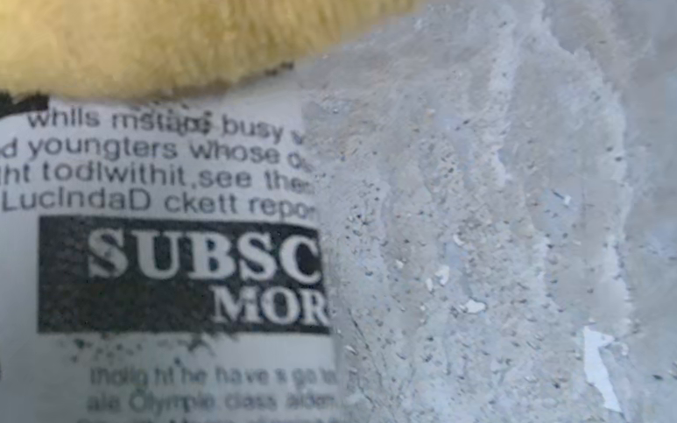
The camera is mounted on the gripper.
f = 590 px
In camera coordinates, pixel (607, 111) has a depth of 21.6 centimeters.
Of pixel (382, 336) and the newspaper-print eyeglass case at (142, 348), the more remote from the camera is pixel (382, 336).
From where the picture was taken, pixel (496, 417) is about 21.1 centimeters away.
